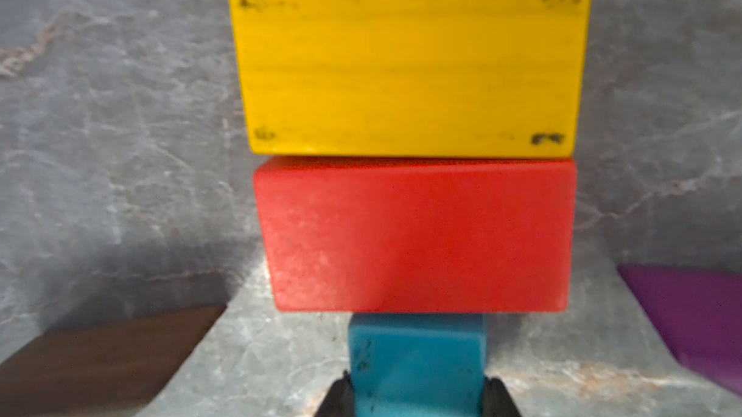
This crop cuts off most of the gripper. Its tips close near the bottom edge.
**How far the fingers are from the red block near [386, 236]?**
4.3 cm

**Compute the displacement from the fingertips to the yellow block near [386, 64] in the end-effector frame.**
left 0.5 cm, up 7.2 cm, forward 1.0 cm

